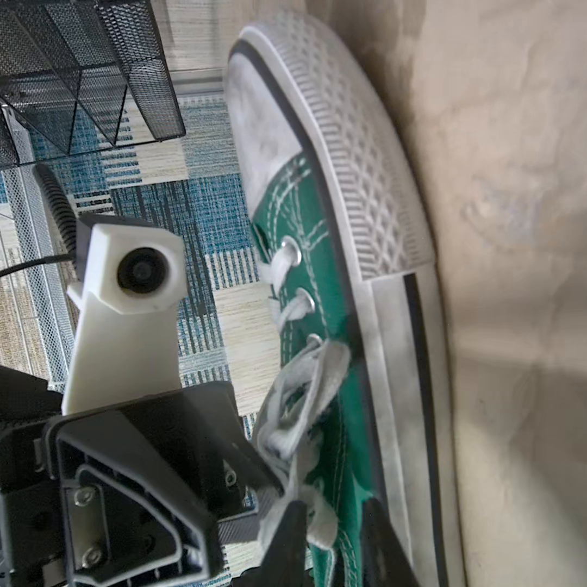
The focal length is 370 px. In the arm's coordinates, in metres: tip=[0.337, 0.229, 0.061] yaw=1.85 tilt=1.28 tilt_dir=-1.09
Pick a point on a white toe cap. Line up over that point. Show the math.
White toe cap: pixel (263, 120)
Spot straight below the gripper: (476, 472)
Error right in the image: about -0.077 m
Error up in the image: about 0.073 m
Image right, in the arm's axes = (cos(yaw), sin(yaw)) = (cos(1.85), sin(1.85)) = (-0.276, 0.961)
Image up, in the arm's axes = (-sin(yaw), cos(yaw)) = (-0.961, -0.276)
Move = error right * image right + error up * image up = -0.077 * (-0.276, 0.961) + 0.073 * (-0.961, -0.276) = (-0.049, -0.094) m
New position = tip + move = (0.337, 0.229) + (-0.049, -0.094) = (0.288, 0.135) m
Distance to move = sqrt((-0.049)^2 + (-0.094)^2) = 0.106 m
Lined up before moving (within 0.02 m)? 0.106 >= 0.02, so no
